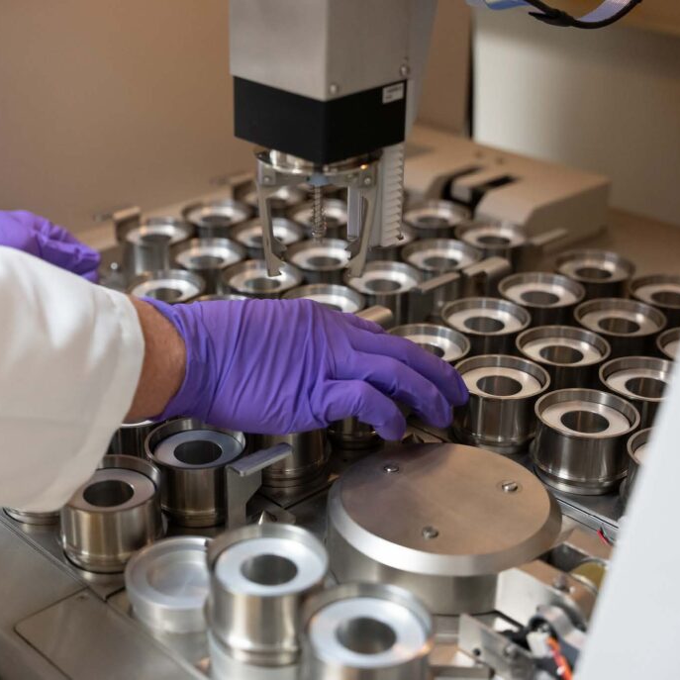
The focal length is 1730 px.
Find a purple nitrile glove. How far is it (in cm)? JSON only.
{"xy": [302, 369], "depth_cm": 101.4}
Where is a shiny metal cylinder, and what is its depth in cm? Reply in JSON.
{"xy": [262, 590], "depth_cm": 87.7}
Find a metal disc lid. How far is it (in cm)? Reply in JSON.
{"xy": [444, 511], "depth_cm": 95.3}
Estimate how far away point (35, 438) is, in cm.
92.6
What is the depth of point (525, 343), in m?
1.140
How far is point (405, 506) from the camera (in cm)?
96.0
